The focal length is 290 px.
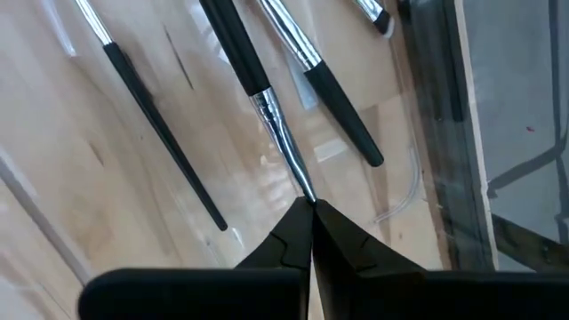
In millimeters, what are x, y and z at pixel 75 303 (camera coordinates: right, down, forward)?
(-116, 79, 160)

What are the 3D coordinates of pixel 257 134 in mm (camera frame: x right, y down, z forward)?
(-15, -15, 162)

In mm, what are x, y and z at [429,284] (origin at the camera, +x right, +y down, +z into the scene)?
(18, 15, 35)

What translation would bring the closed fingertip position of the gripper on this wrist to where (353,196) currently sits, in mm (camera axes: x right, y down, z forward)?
(34, 4, 79)

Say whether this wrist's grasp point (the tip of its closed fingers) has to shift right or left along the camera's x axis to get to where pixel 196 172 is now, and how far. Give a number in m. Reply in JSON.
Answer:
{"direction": "left", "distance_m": 0.059}

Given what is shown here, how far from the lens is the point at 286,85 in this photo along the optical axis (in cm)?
15.9

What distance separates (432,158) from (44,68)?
0.22 meters

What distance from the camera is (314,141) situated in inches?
6.75

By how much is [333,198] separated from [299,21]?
105mm

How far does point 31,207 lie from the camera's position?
14.4 cm

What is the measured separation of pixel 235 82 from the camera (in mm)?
152

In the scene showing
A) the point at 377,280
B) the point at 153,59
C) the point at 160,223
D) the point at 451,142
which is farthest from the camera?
the point at 451,142

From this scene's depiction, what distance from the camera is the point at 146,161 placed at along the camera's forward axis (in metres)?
0.15

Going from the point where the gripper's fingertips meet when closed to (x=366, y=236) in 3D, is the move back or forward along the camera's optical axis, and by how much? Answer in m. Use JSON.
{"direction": "back", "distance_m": 0.035}

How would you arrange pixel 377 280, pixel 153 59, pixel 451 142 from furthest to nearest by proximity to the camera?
pixel 451 142 > pixel 153 59 > pixel 377 280

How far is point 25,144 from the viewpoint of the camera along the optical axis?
0.447 feet

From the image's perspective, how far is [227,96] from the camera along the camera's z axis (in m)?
0.15

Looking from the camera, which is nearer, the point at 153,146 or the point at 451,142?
the point at 153,146

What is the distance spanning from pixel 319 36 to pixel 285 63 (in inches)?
0.92

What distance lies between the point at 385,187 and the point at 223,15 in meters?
0.14

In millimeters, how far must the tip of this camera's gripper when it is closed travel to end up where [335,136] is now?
76

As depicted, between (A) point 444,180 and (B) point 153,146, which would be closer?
(B) point 153,146

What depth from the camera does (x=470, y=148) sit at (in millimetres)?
192

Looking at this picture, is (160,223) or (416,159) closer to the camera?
(160,223)

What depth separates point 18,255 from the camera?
0.15m

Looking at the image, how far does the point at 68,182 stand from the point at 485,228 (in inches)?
10.83
